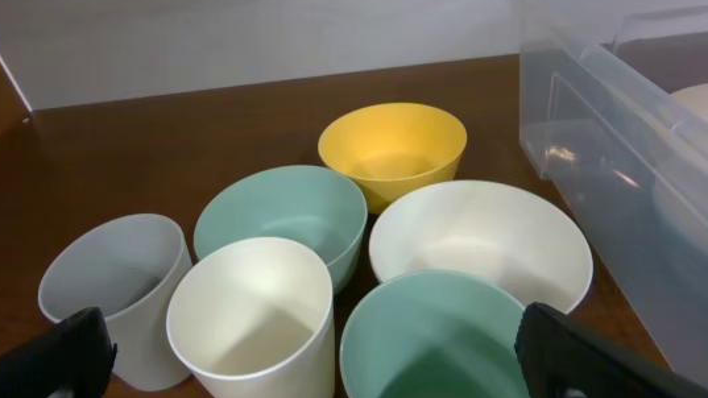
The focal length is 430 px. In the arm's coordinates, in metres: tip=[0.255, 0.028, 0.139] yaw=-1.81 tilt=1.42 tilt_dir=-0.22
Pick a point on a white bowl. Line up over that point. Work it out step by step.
White bowl: at (468, 227)
Going straight down, the gripper lands: below the image
Error right in the image ≈ 0.084 m
Error up in the image ≈ 0.165 m
Image right, in the arm's axes = (cos(yaw), sin(yaw)) = (cos(-1.81), sin(-1.81)) = (-0.237, -0.972)
Image up, in the arm's axes = (-sin(yaw), cos(yaw)) = (0.972, -0.237)
Move = error right * image right + error up * image up = 0.084 * (-0.237, -0.972) + 0.165 * (0.972, -0.237) = (0.140, -0.121) m
Target = tip + move = (0.255, 0.028) + (0.140, -0.121) = (0.395, -0.093) m
Distance to move = sqrt(0.140^2 + (-0.121)^2) = 0.185 m
Lined up before moving (within 0.02 m)? 0.185 >= 0.02, so no
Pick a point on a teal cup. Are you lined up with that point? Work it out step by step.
Teal cup: at (433, 323)
Going straight down, the gripper lands: below the image
Error right in the image ≈ 0.040 m
Error up in the image ≈ 0.067 m
Image right, in the arm's axes = (cos(yaw), sin(yaw)) = (cos(-1.81), sin(-1.81)) = (-0.237, -0.972)
Image up, in the arm's axes = (-sin(yaw), cos(yaw)) = (0.972, -0.237)
Move = error right * image right + error up * image up = 0.040 * (-0.237, -0.972) + 0.067 * (0.972, -0.237) = (0.056, -0.055) m
Target = tip + move = (0.255, 0.028) + (0.056, -0.055) = (0.311, -0.027) m
Distance to move = sqrt(0.056^2 + (-0.055)^2) = 0.078 m
Lined up (within 0.02 m)? 0.078 >= 0.02, so no
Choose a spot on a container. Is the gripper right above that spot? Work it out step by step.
Container: at (629, 27)
Going straight down, the gripper lands: below the image
Error right in the image ≈ 0.251 m
Error up in the image ≈ 0.300 m
Image right, in the arm's axes = (cos(yaw), sin(yaw)) = (cos(-1.81), sin(-1.81)) = (-0.237, -0.972)
Image up, in the arm's axes = (-sin(yaw), cos(yaw)) = (0.972, -0.237)
Move = error right * image right + error up * image up = 0.251 * (-0.237, -0.972) + 0.300 * (0.972, -0.237) = (0.232, -0.315) m
Target = tip + move = (0.255, 0.028) + (0.232, -0.315) = (0.487, -0.287) m
Distance to move = sqrt(0.232^2 + (-0.315)^2) = 0.391 m
Lined up (within 0.02 m)? 0.391 >= 0.02, so no
